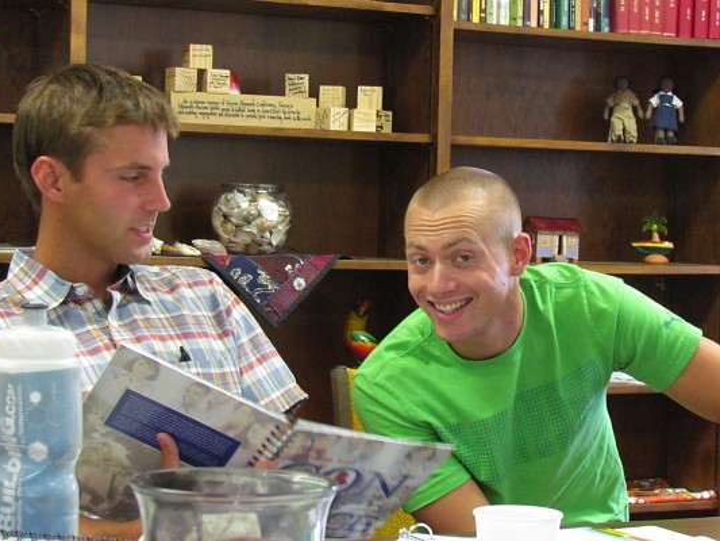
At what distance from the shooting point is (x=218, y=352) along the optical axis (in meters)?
1.90

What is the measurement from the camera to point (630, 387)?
11.4ft

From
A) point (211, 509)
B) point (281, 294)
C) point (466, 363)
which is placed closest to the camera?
point (211, 509)

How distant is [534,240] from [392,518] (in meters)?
1.83

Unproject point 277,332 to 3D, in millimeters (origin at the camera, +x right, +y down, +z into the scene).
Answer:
(-254, 189, 3517)

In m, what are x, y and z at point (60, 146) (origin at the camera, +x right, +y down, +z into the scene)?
(-0.48, -0.20, 1.83)

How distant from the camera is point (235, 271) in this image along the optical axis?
3050 millimetres

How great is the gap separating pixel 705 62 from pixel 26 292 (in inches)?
104

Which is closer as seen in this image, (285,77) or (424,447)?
(424,447)

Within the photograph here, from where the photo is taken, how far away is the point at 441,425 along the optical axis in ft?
6.03

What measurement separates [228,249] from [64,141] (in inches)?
53.7

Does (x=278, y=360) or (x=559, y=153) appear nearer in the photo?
(x=278, y=360)

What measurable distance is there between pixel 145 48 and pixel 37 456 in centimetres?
249

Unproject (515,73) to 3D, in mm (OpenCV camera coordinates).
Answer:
(508, -643, 3746)

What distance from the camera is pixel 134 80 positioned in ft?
6.06

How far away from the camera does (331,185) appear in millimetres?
3552

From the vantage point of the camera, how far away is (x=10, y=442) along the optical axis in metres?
0.98

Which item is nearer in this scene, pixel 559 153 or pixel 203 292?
pixel 203 292

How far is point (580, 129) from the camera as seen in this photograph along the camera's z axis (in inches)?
150

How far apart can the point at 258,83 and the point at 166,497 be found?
2.75 m

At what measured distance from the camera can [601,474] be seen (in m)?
1.98

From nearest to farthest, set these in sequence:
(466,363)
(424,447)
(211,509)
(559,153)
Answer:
(211,509) < (424,447) < (466,363) < (559,153)

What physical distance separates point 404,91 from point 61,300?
74.7 inches
